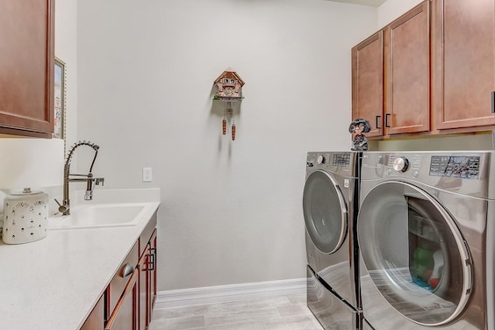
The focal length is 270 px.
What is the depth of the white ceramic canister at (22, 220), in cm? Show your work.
Opposite edges: (25, 188), (25, 243)
Actual span: about 25.1 cm
Span in the image = 243 - 188 = 55 px
Depth = focal length * actual span / span in the image = 270 * 25.1 / 55 = 123.2 cm
